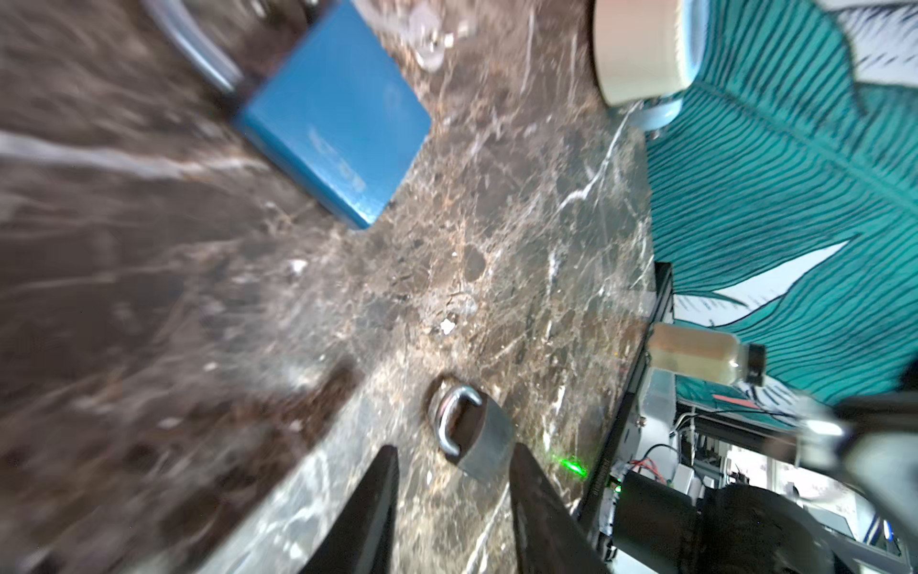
If the goal is clearance from the blue padlock seen at (336,118), is the correct sideways move for the gripper right or left?
1) left
2) right
-> 2) right
How should the gripper move sideways to get away from the grey padlock seen at (473,427): to the left or to the right?
1) right
2) left
-> 2) left
Relative to the grey padlock seen at (473,427), is the blue padlock seen at (336,118) farther from or closer to the camera?
1) closer
2) farther
-> 1) closer
